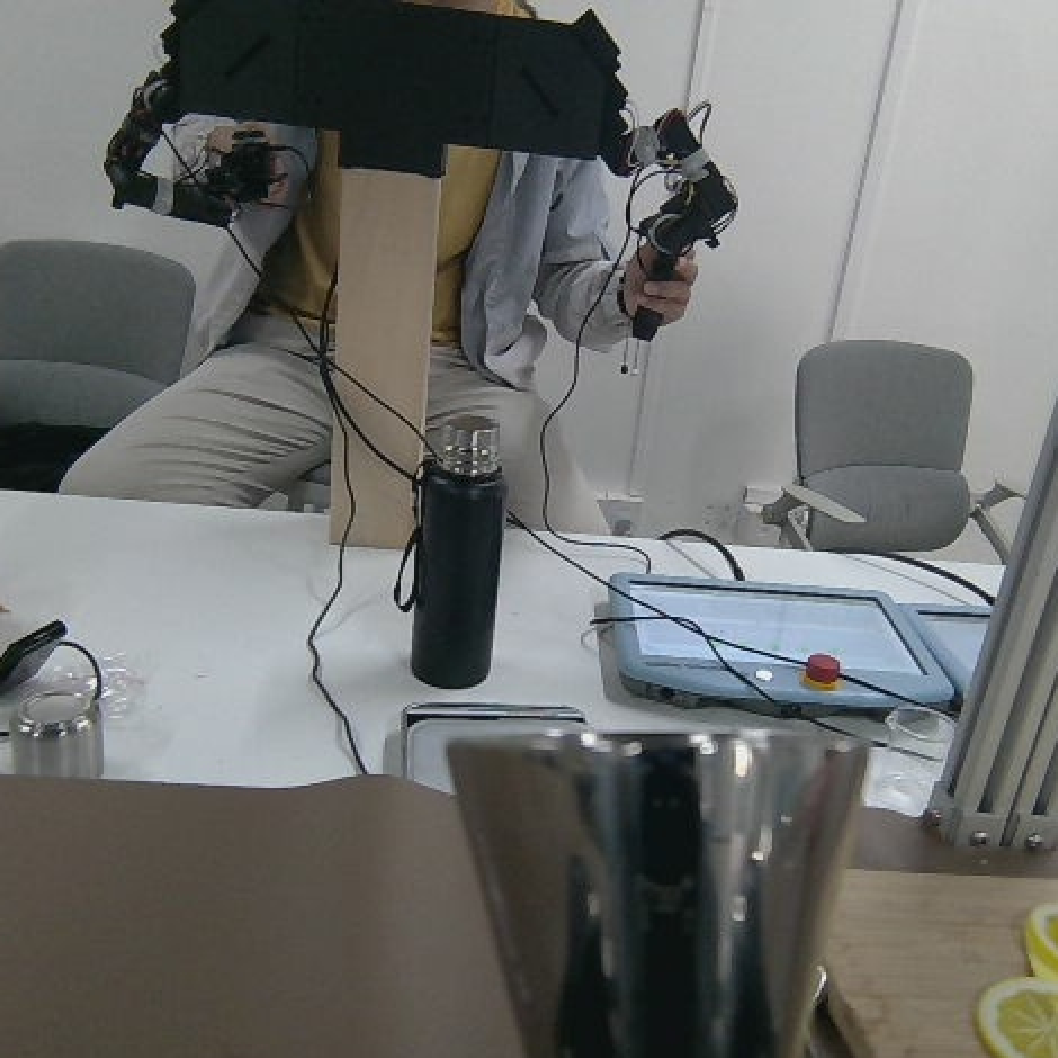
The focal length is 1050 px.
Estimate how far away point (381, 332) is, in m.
1.080
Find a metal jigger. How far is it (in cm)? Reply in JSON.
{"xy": [660, 872], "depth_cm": 13.1}
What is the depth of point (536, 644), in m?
0.988
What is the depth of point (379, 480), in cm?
113.1
